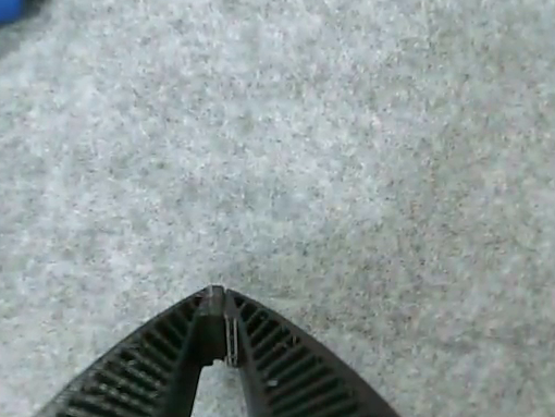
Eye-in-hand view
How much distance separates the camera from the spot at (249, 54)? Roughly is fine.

6 inches

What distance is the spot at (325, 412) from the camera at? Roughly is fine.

3 inches

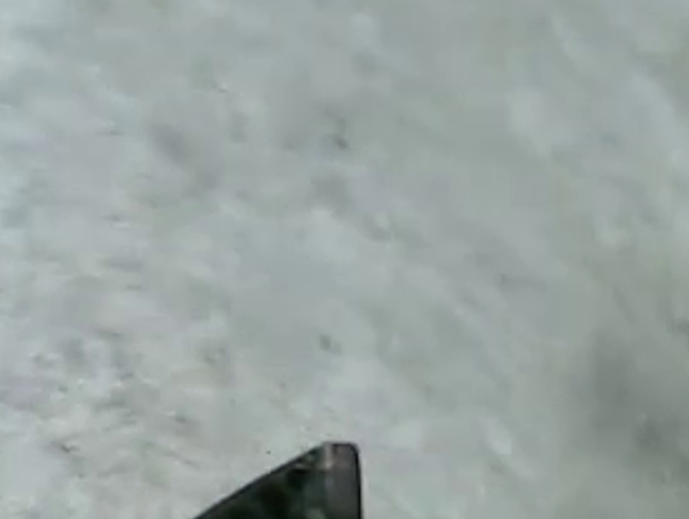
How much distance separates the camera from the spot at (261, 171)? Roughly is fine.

7 inches

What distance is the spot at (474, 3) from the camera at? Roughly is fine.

7 inches

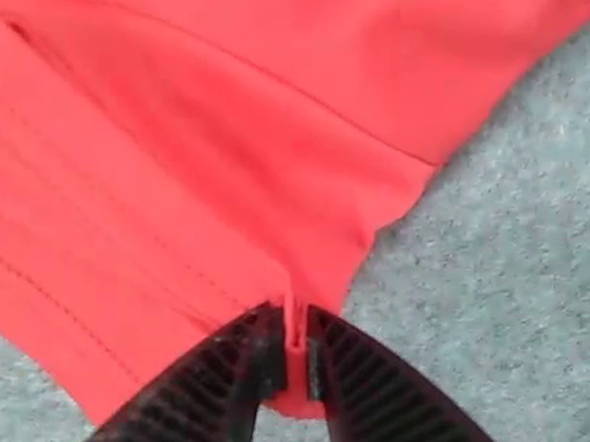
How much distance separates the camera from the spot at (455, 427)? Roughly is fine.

4 inches

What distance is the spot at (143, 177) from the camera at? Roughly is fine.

6 inches

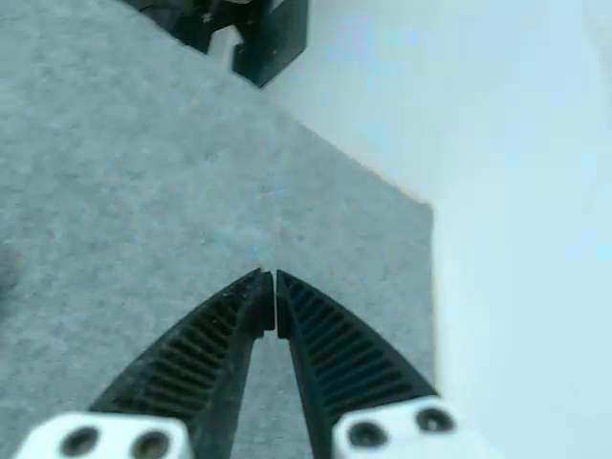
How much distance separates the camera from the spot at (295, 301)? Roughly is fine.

5 inches

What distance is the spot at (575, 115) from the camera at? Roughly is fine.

18 inches

